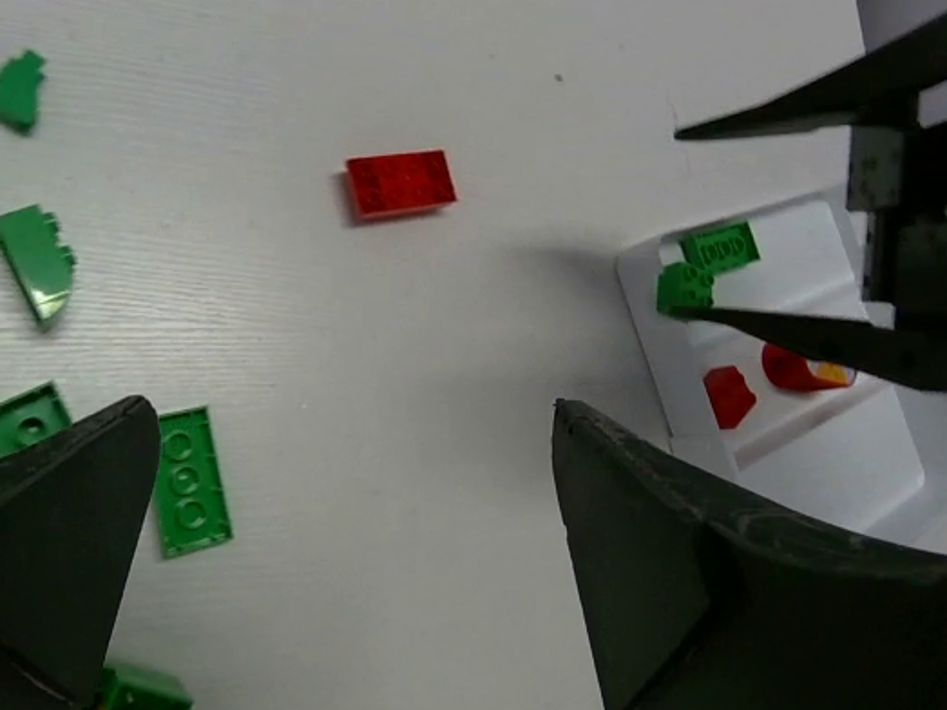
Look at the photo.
Which edge of the image, right or left, should be trimmed inward to remove the green brick seen at (683, 283) while keeping the small green lego seen at (19, 422)?
[A] left
[B] right
=> B
Rotate the picture so its left edge becomes the top. Is the small green lego seen at (19, 422) now above or below the green brick seen at (683, 283)?
[A] above
[B] below
=> A
If a photographer sorted just the small green lego seen at (19, 422) and the green brick seen at (683, 283) into near and far layers, would the green brick seen at (683, 283) go in the foreground or the background?
[A] the foreground
[B] the background
=> B
With a dark bar growing down from the image's top, would the green brick seen at (683, 283) stay uncovered longer than the small green lego seen at (19, 422)?
[A] yes
[B] no
=> B
